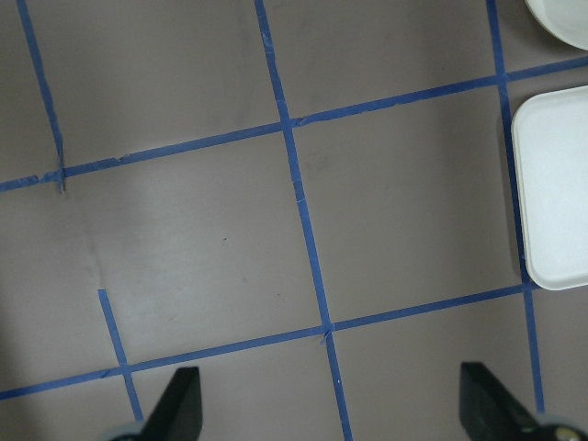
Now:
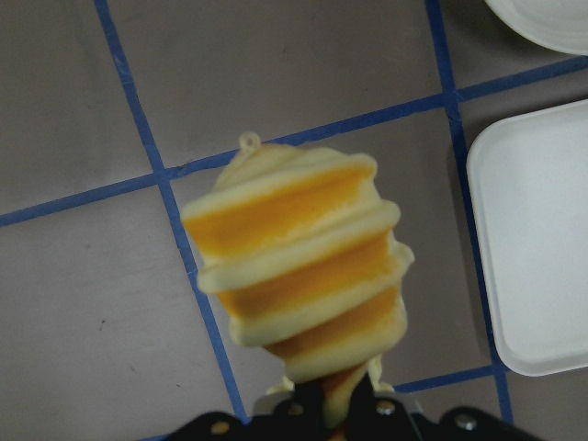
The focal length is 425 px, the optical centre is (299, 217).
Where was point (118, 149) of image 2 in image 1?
[255, 102]
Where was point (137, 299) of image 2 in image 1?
[255, 221]
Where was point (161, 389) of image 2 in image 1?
[264, 297]
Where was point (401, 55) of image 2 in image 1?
[468, 46]
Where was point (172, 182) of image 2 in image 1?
[293, 129]
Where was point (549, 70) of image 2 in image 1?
[570, 63]
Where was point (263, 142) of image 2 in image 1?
[365, 103]
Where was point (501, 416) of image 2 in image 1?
[526, 327]
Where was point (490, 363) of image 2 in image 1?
[520, 282]
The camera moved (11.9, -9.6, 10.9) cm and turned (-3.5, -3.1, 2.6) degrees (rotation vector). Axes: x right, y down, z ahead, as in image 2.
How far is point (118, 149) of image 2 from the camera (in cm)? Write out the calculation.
Same point in image 1: (255, 102)
Lens distortion: small
With the camera's turn undone = (255, 102) rotated by (3.5, 3.1, -2.6) degrees = (272, 76)
Shift in x = 272 - 118 = 154 px
Pixels from centre = 272 - 299 = -27 px
Depth = (focal length * move right - pixels from centre * move ahead) / shift = (425 * 11.9 - (-27) * 10.9) / 154 = (5057.5 - (-294.3)) / 154 = 5351.8 / 154 = 34.8 cm
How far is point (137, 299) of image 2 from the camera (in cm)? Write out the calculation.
Same point in image 1: (255, 221)
Lens distortion: small
With the camera's turn undone = (255, 221) rotated by (3.5, 3.1, -2.6) degrees = (278, 197)
Shift in x = 278 - 137 = 141 px
Pixels from centre = 278 - 299 = -21 px
Depth = (focal length * move right - pixels from centre * move ahead) / shift = (425 * 11.9 - (-21) * 10.9) / 141 = (5057.5 - (-228.9)) / 141 = 5286.4 / 141 = 37.5 cm
